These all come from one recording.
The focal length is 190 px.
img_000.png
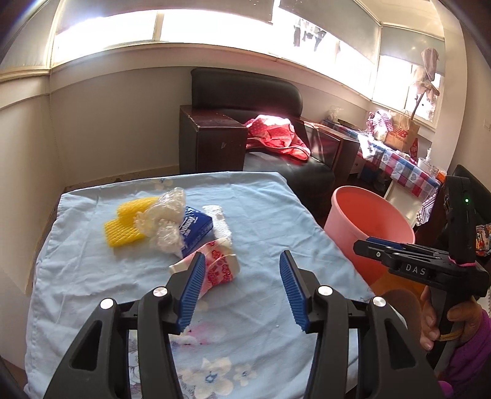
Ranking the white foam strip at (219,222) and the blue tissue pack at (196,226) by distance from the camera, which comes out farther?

The white foam strip.

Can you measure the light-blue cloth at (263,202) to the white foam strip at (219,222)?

roughly 117 mm

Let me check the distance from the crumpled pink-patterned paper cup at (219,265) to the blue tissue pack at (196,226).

Around 72 mm.

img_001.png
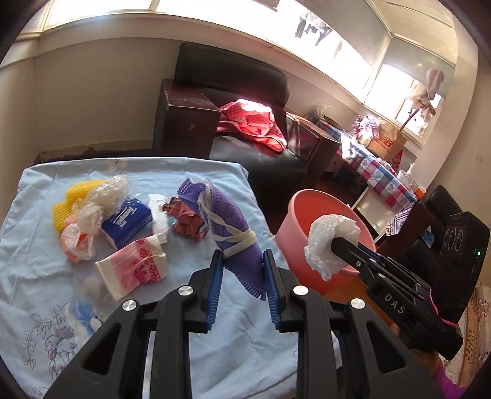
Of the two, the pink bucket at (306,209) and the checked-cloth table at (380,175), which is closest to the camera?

The nearer one is the pink bucket.

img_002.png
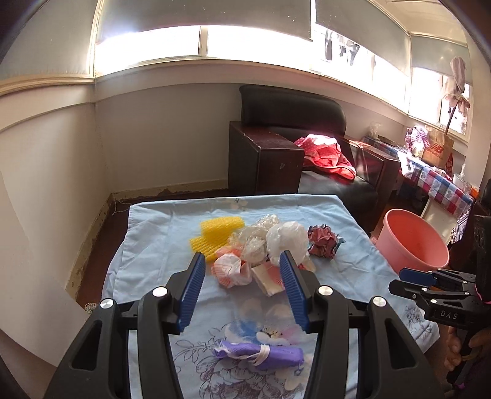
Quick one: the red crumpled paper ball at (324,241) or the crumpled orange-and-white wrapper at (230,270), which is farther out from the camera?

I'd go with the red crumpled paper ball.

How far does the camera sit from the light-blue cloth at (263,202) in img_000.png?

Close to 379 mm.

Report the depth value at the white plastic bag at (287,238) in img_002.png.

233 mm.

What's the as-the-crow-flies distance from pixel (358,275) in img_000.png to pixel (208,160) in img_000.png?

~570 mm

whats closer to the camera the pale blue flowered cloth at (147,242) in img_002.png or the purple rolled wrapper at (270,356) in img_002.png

The nearer one is the purple rolled wrapper.

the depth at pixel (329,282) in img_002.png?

I'd say 271 mm.

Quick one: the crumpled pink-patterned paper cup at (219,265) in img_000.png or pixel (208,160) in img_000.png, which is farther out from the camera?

Pixel (208,160) in img_000.png, I'd say.

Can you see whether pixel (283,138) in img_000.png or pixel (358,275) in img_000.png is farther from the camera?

It would be pixel (283,138) in img_000.png.

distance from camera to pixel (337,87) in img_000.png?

1419 mm or so.

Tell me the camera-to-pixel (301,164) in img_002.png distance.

I'd say 694 mm.

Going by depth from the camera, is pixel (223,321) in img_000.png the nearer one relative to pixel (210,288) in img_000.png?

Yep

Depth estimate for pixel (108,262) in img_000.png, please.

Pixel (108,262) in img_000.png sits about 213 mm away.

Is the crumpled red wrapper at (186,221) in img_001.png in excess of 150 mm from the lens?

Yep

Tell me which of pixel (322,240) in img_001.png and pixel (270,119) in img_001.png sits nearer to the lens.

Pixel (322,240) in img_001.png is closest.

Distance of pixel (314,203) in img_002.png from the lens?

Pixel (314,203) in img_002.png sits about 461 mm away.

